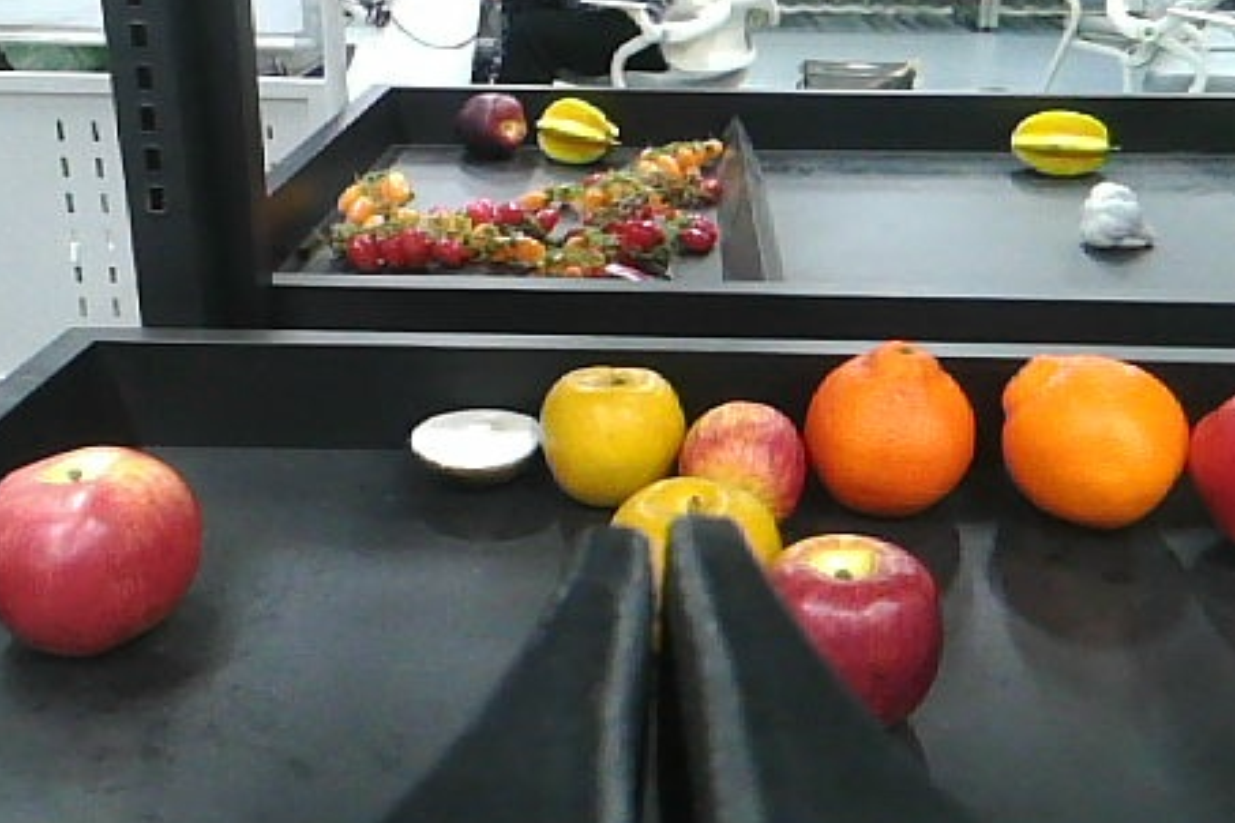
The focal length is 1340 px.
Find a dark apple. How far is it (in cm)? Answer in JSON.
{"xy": [860, 592], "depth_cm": 56.3}
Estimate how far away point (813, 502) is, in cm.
77.8
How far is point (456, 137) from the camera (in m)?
1.613
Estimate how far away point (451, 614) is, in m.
0.668
